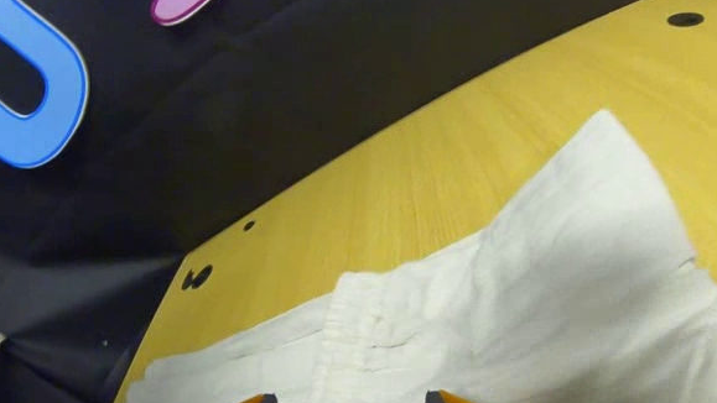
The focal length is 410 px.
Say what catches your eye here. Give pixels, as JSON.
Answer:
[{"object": "trousers", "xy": [567, 307]}, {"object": "waist", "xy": [344, 350]}]

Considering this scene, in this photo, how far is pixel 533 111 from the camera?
16.41 inches

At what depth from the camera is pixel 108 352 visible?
2.814 ft

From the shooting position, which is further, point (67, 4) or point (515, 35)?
point (515, 35)

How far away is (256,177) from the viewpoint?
65.3 centimetres

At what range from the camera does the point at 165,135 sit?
55.5 cm

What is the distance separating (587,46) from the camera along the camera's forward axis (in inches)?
17.73

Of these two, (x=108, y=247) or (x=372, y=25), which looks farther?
(x=108, y=247)

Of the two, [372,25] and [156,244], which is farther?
[156,244]

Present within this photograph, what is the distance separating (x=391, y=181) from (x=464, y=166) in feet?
0.359

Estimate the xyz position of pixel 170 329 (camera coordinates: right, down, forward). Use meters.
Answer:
(-0.325, 0.249, 0.599)

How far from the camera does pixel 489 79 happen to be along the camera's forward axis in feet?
1.817

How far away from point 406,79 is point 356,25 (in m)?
0.122

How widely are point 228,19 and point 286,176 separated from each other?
1.034 feet

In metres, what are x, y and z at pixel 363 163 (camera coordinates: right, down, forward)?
(0.008, -0.065, 0.595)

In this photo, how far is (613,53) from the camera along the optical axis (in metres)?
0.396

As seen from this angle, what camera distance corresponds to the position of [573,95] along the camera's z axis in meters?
0.386

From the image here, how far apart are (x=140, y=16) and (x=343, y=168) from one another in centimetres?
40.2
